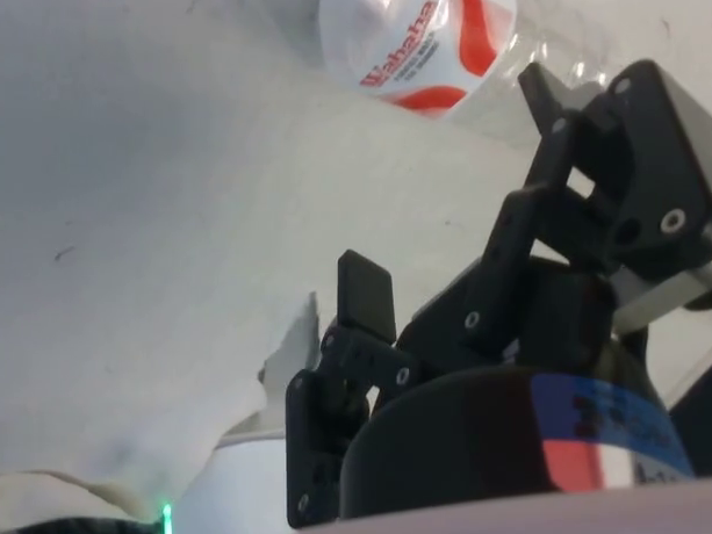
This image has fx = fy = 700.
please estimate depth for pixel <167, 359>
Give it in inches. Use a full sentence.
Pixel <167, 359> appears at a camera distance of 19.6 in.
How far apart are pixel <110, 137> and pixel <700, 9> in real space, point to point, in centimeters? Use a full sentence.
The Euclidean distance from pixel <110, 137> to pixel <700, 9> measures 29.4 cm.
